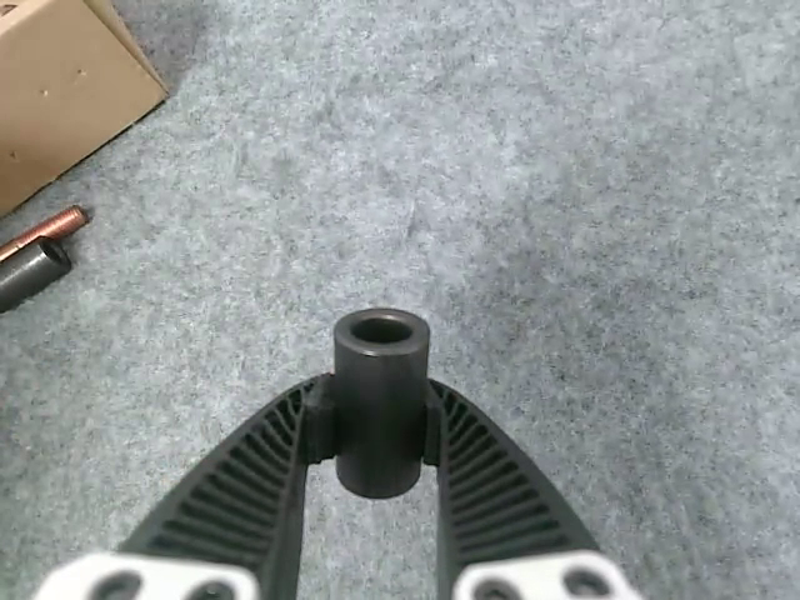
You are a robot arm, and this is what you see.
the upright black sleeve max extent: 1.7 inches
required jaw opening for the upright black sleeve: 0.8 inches
the upright black sleeve z-depth: 4.4 inches
